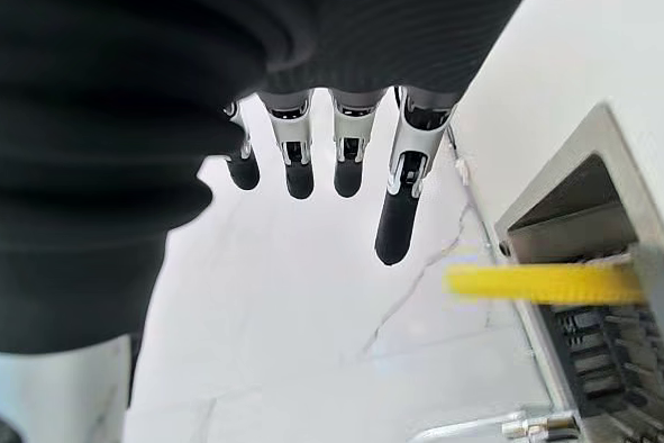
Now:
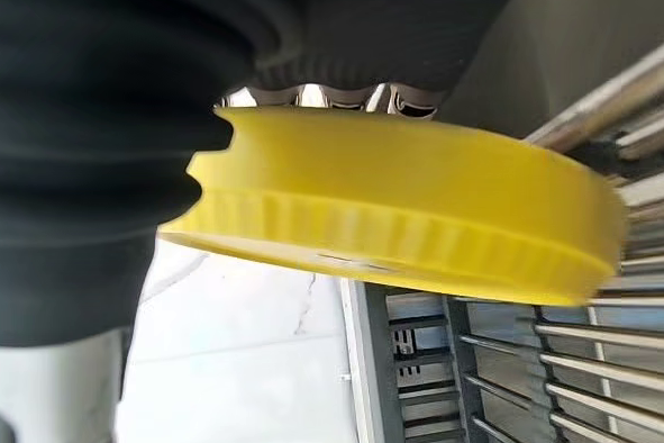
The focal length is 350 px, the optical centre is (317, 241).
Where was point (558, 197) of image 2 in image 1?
[580, 273]
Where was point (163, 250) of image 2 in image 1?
[374, 283]
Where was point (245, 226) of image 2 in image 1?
[484, 296]
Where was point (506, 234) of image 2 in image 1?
[563, 288]
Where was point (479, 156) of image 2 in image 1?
[550, 267]
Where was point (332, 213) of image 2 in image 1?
[510, 291]
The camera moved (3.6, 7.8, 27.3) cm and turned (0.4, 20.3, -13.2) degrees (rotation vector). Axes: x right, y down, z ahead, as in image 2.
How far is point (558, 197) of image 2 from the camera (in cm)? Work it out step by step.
In image 1: (580, 273)
Lens distortion: small
With the camera's turn undone = (580, 273) rotated by (-0.4, -20.3, 13.2) degrees = (411, 307)
Disparity in x = 411 - 558 = -147 px
Pixels from centre = 411 - 317 = 94 px
Depth = (focal length * move right - pixels from centre * move ahead) / disparity = (350 * 3.6 - 94 * 27.3) / (-147) = (1260 - 2566.2) / (-147) = -1306.2 / (-147) = 8.9 cm
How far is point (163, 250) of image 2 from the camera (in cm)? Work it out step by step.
In image 1: (374, 283)
Lens distortion: small
With the camera's turn undone = (374, 283) rotated by (-0.4, -20.3, 13.2) degrees = (238, 284)
Disparity in x = 238 - 163 = 75 px
Pixels from centre = 238 - 317 = -79 px
Depth = (focal length * move right - pixels from centre * move ahead) / disparity = (350 * 3.6 - (-79) * 27.3) / 75 = (1260 - (-2156.7)) / 75 = 3416.7 / 75 = 45.6 cm
